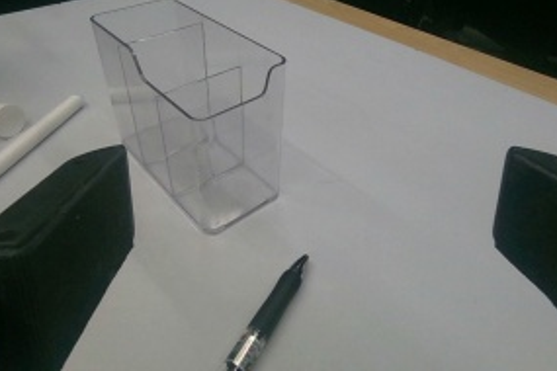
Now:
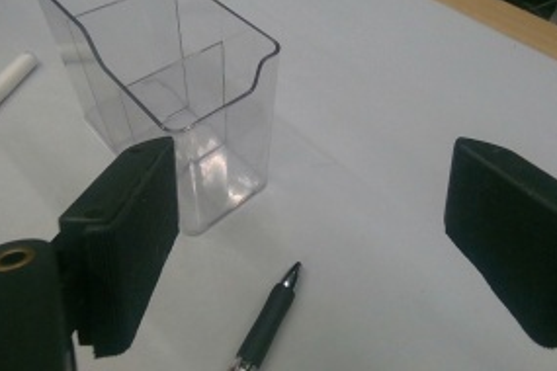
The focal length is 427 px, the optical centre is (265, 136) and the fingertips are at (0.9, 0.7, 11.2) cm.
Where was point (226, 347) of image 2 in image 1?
[239, 321]
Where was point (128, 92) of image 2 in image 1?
[163, 95]
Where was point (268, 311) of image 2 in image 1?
[277, 292]
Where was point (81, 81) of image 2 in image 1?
[124, 113]
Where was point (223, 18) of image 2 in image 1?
[241, 45]
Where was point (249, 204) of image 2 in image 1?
[262, 211]
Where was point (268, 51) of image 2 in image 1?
[276, 62]
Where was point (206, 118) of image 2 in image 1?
[226, 112]
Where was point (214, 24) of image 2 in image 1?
[233, 51]
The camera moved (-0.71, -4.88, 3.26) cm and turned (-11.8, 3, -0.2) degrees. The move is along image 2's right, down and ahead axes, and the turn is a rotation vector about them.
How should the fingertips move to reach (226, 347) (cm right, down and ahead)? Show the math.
Match in image 1: (239, 321)
Lens distortion: small
Corrected for the turn = (239, 321) rotated by (11.8, -3, 0.2) degrees = (218, 224)
Parallax in y = 224 - 347 = -123 px
Pixels from centre = 224 - 136 = 88 px
Depth = (focal length * move down - pixels from centre * move ahead) / parallax = (427 * (-4.88) - 88 * 3.26) / (-123) = (-2083.76 - 286.88) / (-123) = -2370.64 / (-123) = 19.3 cm
Right of the camera = (x - centre x) * depth / focal length = (226 - 265) * 19.3 / 427 = -1.8 cm
Down from the camera = (y - centre y) * depth / focal length = (347 - 136) * 19.3 / 427 = 9.5 cm
Offset = (right, down, depth) - fingertips = (-1.8, 9.5, 19.3) - (0.9, 0.7, 11.2) = (-2.7, 8.8, 8.1) cm
Is that point where the fingertips would close? no
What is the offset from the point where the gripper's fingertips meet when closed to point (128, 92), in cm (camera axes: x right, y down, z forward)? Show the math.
Match in image 1: (163, 95)
Lens distortion: small
Corrected for the turn = (163, 95) rotated by (11.8, -3, 0.2) degrees = (134, 1)
Parallax in y = 1 - 92 = -91 px
Pixels from centre = 1 - 136 = -135 px
Depth = (focal length * move down - pixels from centre * move ahead) / parallax = (427 * (-4.88) - (-135) * 3.26) / (-91) = (-2083.76 - (-440.1)) / (-91) = -1643.66 / (-91) = 18.1 cm
Right of the camera = (x - centre x) * depth / focal length = (128 - 265) * 18.1 / 427 = -5.8 cm
Down from the camera = (y - centre y) * depth / focal length = (92 - 136) * 18.1 / 427 = -1.9 cm
Offset = (right, down, depth) - fingertips = (-5.8, -1.9, 18.1) - (0.9, 0.7, 11.2) = (-6.7, -2.6, 6.9) cm
Is that point where the fingertips would close? no
